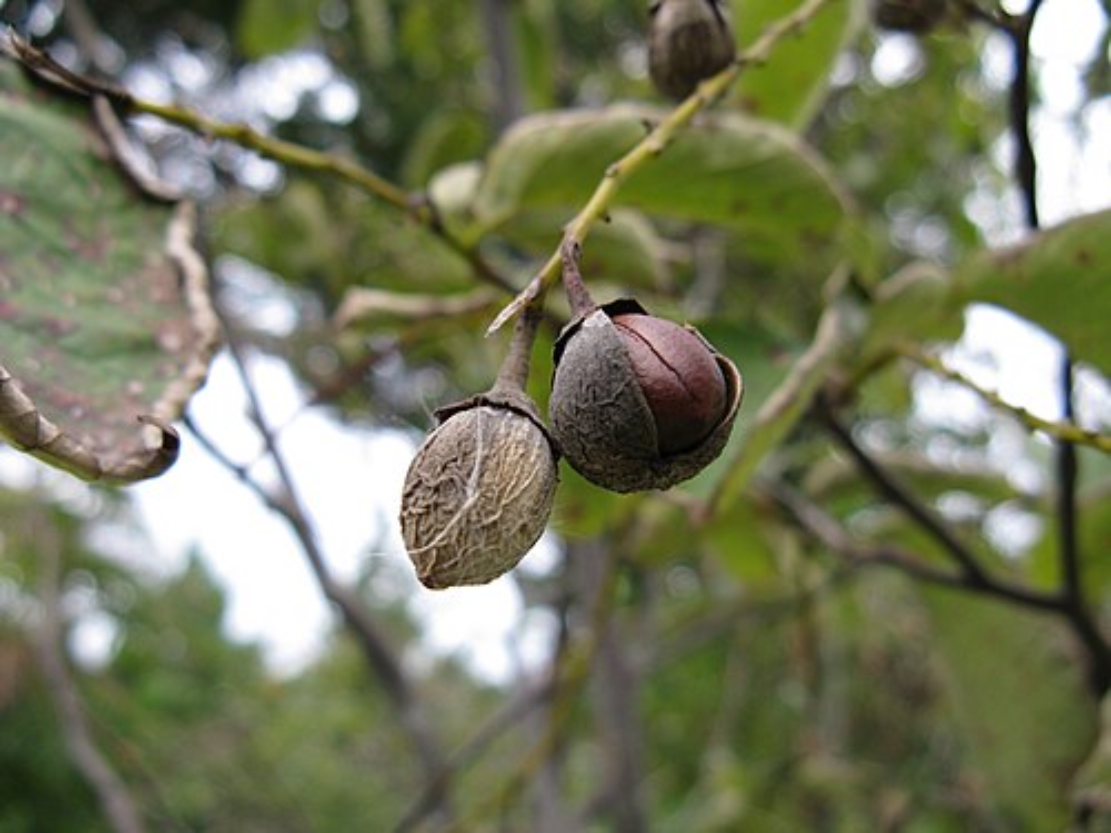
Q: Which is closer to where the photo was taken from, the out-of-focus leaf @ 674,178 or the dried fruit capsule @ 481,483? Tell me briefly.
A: The dried fruit capsule.
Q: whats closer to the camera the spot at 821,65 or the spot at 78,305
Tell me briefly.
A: I'd say the spot at 78,305.
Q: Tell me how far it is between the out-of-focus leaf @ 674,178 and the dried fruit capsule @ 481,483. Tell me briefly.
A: Approximately 6.8 cm.
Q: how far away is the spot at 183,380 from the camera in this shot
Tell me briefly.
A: It's roughly 15.0 cm from the lens.
